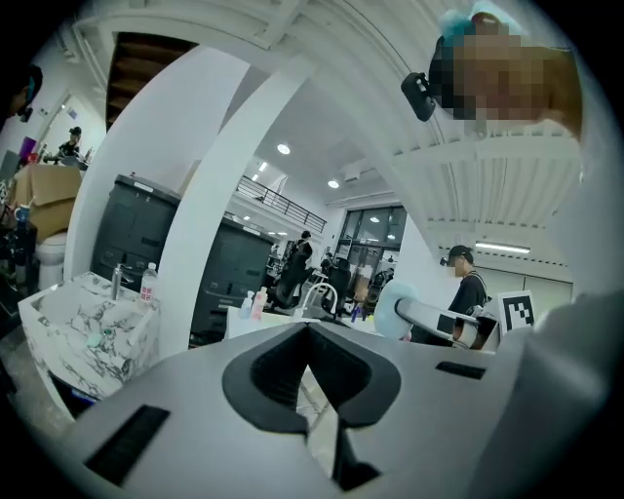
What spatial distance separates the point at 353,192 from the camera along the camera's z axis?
6.518 m

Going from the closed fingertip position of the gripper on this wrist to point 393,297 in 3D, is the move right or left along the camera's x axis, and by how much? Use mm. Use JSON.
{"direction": "right", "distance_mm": 112}

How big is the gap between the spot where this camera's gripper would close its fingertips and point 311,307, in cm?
323.2

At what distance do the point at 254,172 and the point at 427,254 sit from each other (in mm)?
7401

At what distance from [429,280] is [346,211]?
495.1 cm

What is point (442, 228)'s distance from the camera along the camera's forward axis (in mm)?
2567

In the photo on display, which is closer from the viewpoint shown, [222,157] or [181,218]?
[181,218]

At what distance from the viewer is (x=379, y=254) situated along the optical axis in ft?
18.261

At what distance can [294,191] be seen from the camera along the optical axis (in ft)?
22.631

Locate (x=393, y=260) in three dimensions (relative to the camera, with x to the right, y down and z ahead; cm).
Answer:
(316.5, 41.4, 513.4)

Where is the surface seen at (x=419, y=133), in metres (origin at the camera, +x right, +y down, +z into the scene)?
(1.196, -1.278, 1.123)

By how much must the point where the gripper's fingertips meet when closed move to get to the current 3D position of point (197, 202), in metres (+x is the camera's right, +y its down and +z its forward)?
(-0.535, -0.277, 0.463)

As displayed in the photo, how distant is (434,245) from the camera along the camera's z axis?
3.391 m

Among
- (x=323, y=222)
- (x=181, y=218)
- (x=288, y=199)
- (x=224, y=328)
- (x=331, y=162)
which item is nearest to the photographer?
(x=181, y=218)

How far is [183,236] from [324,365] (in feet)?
2.532

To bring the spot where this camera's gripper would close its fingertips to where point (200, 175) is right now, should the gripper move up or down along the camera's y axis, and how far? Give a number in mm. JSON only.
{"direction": "up", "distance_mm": 406}

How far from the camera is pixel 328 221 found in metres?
7.913

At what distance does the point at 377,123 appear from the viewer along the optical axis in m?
1.239

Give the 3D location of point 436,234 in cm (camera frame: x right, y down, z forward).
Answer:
(319.6, -39.2, 304.1)

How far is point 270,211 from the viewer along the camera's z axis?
6493mm

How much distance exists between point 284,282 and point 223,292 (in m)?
0.764

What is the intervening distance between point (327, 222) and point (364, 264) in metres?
3.229

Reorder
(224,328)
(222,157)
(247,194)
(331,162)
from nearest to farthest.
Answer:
(222,157), (224,328), (331,162), (247,194)

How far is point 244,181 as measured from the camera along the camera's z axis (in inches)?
225.46

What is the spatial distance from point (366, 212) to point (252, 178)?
17.795 ft

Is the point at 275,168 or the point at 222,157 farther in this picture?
the point at 275,168

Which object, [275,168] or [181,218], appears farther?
[275,168]
